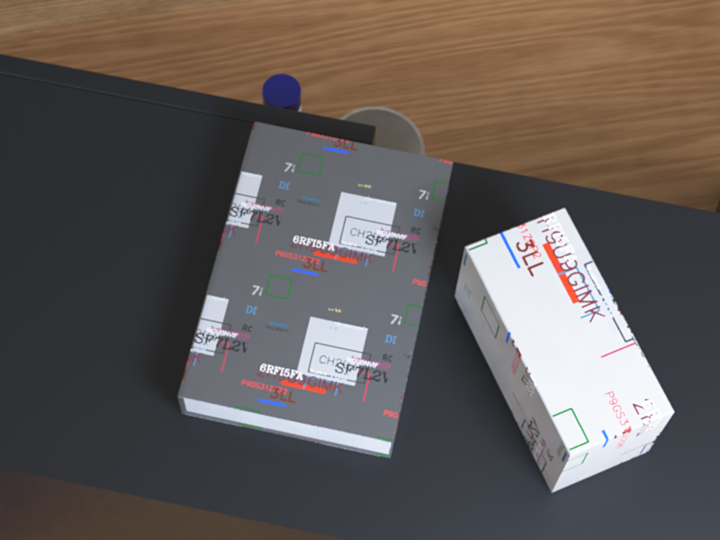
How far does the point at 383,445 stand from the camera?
2.913 feet

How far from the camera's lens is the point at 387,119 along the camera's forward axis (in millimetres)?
1372

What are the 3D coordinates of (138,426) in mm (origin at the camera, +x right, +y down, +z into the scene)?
(-129, 91, 906)

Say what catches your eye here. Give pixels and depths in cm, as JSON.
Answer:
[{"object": "book", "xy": [318, 290], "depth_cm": 90.9}]

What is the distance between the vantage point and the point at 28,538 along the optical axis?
1.062 metres

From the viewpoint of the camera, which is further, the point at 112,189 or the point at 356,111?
the point at 356,111

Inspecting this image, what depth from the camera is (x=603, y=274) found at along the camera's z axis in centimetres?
95.2

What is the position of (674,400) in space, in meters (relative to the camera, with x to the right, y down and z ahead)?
(0.186, 0.077, 0.920)

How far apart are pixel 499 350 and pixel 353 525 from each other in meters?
0.130

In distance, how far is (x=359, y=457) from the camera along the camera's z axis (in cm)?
90.2

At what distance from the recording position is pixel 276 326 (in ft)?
2.951

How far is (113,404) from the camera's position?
911 mm

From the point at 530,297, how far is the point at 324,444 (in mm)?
149

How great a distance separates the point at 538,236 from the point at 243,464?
0.214 metres

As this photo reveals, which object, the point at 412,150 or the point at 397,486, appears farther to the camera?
the point at 412,150

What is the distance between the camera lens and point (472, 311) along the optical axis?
0.916 m

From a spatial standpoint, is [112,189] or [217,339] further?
[112,189]

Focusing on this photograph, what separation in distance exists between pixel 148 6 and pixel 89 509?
4.655 ft
